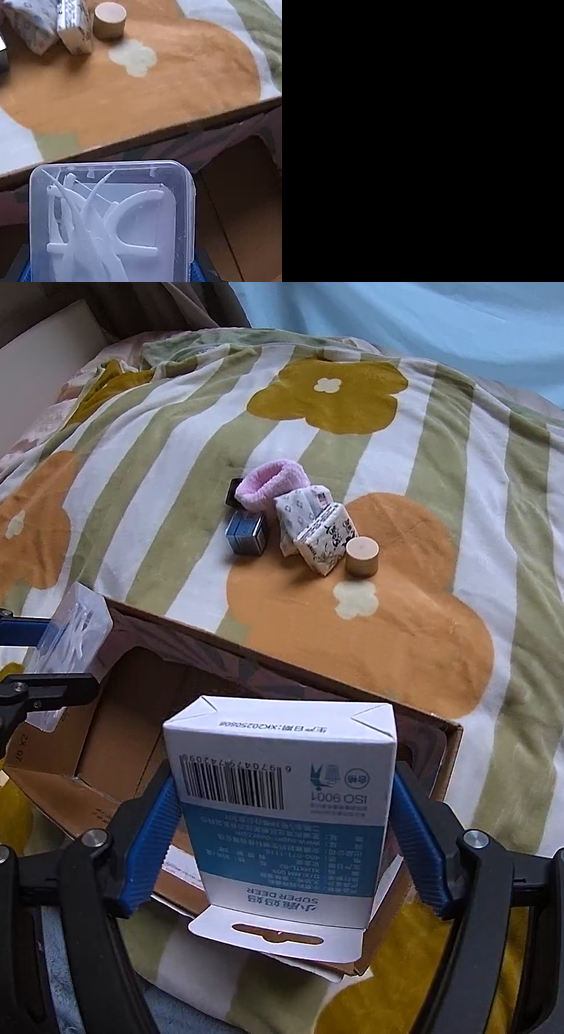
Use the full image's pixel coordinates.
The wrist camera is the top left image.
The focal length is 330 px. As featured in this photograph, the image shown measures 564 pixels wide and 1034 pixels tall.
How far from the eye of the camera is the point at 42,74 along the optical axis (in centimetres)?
27.3

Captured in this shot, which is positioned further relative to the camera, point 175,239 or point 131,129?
point 131,129

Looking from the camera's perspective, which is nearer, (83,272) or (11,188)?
(83,272)

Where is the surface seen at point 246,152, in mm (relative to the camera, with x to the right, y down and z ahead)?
(105, 10, 307)

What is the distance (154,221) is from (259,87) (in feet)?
0.918

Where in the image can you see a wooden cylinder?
[110, 20]

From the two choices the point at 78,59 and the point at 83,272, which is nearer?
the point at 83,272

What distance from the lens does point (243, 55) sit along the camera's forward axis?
34.8 centimetres

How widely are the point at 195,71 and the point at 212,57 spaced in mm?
32

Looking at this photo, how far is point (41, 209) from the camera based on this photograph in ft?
0.346

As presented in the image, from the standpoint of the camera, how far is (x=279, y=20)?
0.398m

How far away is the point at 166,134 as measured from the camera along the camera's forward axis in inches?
7.30

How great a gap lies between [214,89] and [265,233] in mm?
151

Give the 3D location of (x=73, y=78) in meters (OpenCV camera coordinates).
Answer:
(-0.060, -0.056, 0.278)

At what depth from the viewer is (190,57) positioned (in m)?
0.324

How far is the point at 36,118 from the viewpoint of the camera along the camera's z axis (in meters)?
0.256

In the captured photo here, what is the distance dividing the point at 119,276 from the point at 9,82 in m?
0.218

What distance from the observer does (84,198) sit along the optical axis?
0.350ft
